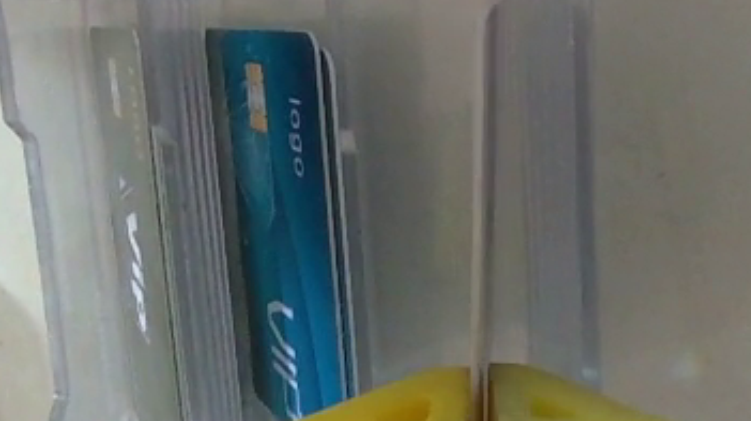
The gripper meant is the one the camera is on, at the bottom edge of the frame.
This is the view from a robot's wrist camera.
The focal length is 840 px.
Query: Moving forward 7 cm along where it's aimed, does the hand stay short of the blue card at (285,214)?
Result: No
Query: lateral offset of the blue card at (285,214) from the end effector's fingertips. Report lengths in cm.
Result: Left 2.8 cm
